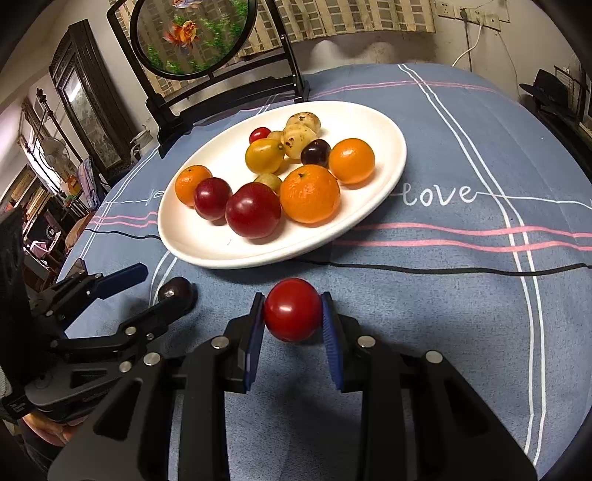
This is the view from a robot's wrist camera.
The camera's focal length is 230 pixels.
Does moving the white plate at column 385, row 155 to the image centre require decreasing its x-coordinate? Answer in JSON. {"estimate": "yes"}
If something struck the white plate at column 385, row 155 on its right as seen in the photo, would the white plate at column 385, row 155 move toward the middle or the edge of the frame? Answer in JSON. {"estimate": "the middle"}
